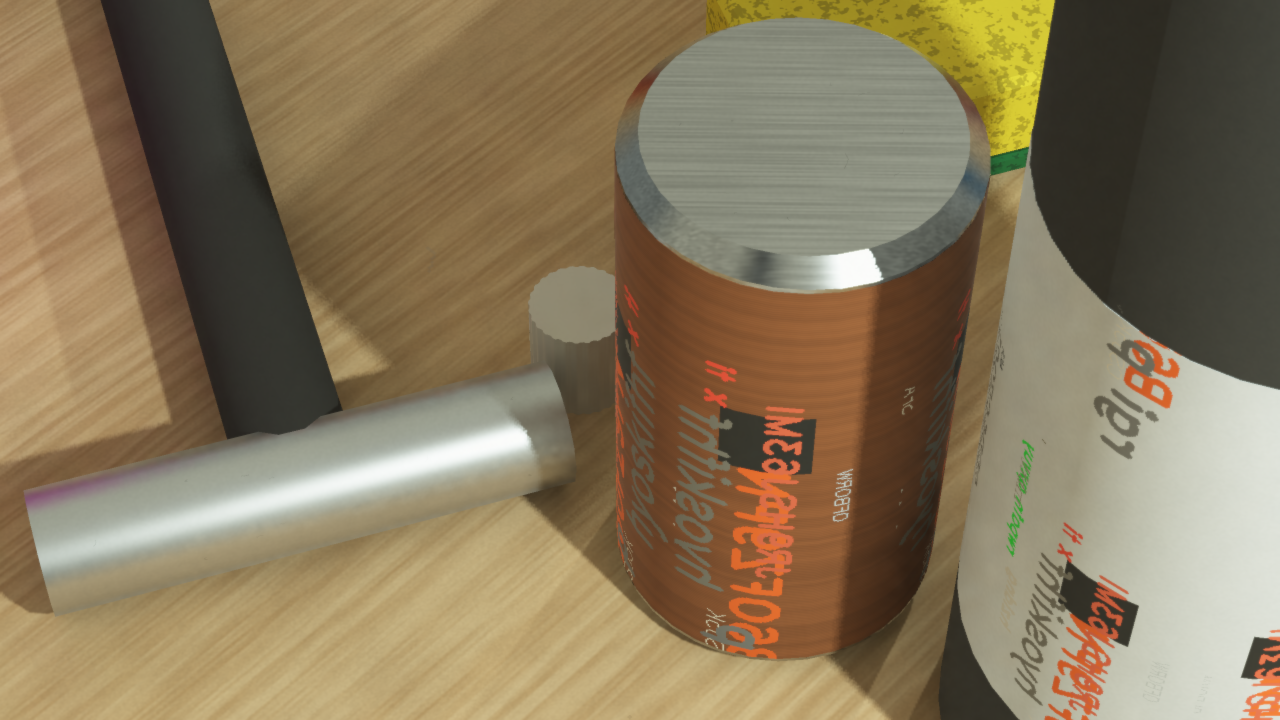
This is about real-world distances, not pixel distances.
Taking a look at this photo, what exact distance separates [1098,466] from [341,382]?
216 mm

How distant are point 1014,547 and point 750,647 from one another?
0.09 metres

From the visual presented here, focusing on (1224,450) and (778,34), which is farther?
(778,34)

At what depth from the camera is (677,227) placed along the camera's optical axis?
444mm

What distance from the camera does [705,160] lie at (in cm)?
45.1

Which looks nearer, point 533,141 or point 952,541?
point 952,541

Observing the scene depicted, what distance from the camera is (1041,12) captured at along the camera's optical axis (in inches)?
23.94

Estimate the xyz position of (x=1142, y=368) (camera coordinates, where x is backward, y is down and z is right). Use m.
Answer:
(-0.389, 0.001, 0.075)

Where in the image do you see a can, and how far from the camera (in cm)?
(790, 329), 44.6 cm

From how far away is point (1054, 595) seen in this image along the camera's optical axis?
0.44 m

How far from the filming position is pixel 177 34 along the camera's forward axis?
610 mm

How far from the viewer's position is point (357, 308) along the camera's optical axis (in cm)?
59.0

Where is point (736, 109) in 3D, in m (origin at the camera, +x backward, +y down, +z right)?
(-0.459, -0.044, 0.017)

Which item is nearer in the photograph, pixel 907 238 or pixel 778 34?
pixel 907 238

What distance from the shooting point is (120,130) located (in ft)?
2.05

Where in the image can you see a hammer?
(267, 375)

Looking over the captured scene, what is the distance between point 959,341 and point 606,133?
0.554 ft

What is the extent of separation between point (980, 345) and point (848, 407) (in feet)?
0.41

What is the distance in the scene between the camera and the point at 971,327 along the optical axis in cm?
58.7
